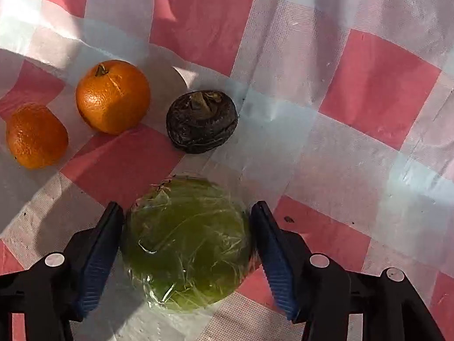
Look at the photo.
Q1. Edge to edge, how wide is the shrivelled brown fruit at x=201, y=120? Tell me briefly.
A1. Best guess: 3.9 cm.

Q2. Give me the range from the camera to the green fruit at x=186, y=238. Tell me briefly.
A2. It's roughly 8.4 cm from the lens.

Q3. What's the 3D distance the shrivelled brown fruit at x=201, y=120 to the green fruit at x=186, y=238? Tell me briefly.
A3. About 7.1 cm, straight-line.

